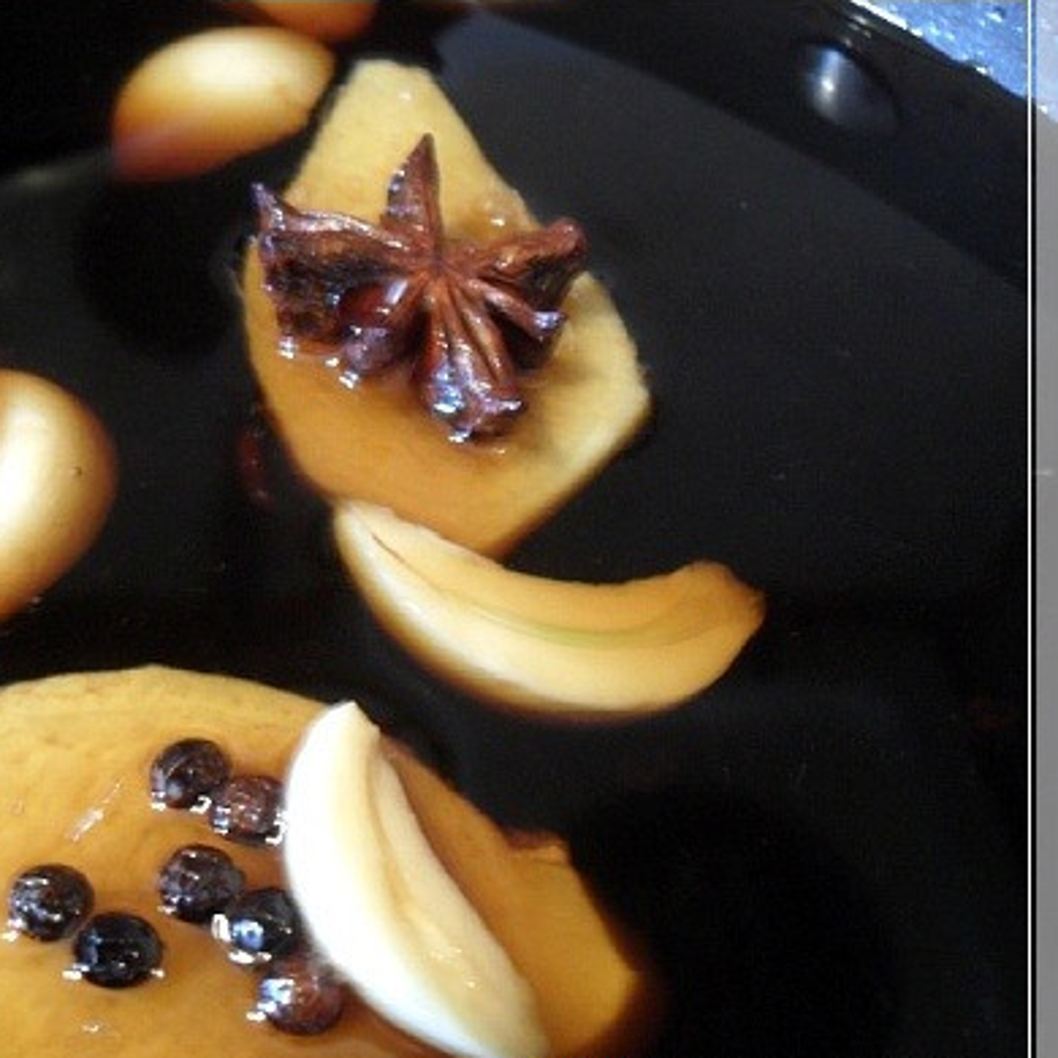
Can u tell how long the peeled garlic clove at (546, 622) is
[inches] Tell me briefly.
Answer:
That's around 1.1in.
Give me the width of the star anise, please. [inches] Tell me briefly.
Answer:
About 0.9in.
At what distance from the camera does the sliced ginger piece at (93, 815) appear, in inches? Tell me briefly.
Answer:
Looks like 6.4in.
